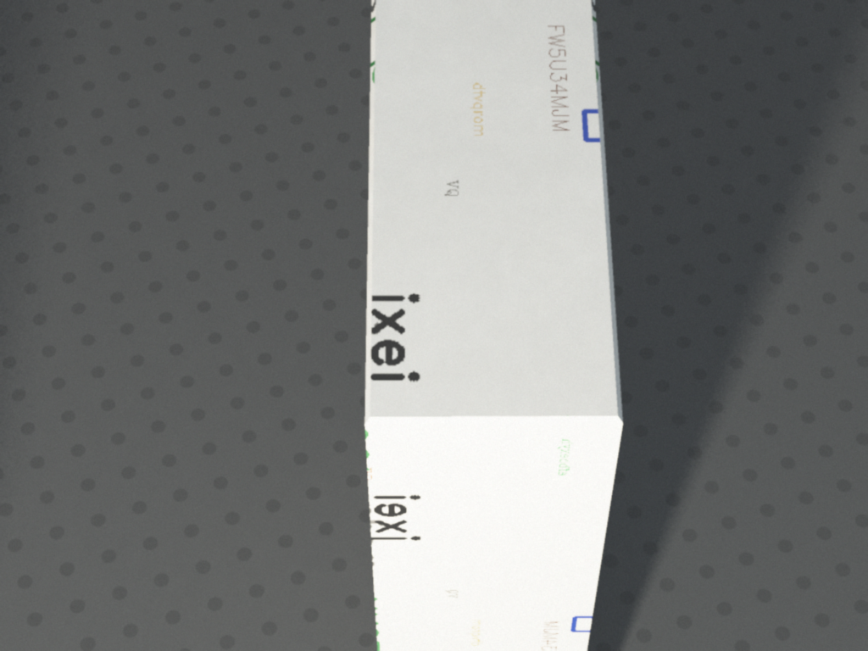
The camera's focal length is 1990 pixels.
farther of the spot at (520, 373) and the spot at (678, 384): spot at (678, 384)
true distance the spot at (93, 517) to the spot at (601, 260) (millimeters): 206
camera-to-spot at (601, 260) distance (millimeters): 333
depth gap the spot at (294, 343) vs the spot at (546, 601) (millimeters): 152
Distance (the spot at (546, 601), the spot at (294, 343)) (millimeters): 169
